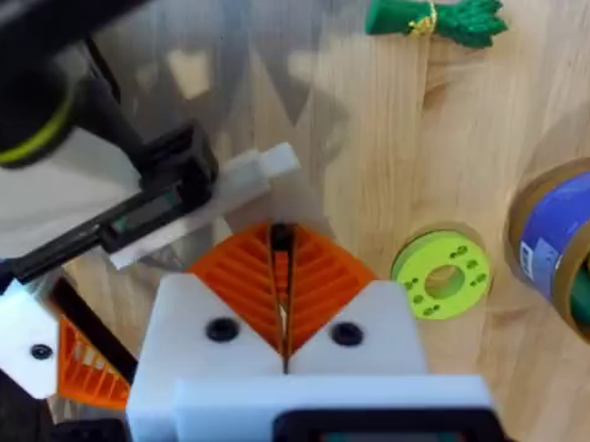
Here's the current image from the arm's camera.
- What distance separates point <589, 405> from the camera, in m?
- 0.545 m
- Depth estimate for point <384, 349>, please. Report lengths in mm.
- 137 mm
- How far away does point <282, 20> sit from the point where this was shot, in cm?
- 32.8 cm
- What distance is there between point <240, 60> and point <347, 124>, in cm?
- 9.9 cm
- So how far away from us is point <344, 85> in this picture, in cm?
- 35.4 cm
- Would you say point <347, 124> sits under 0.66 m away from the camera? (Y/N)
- Y
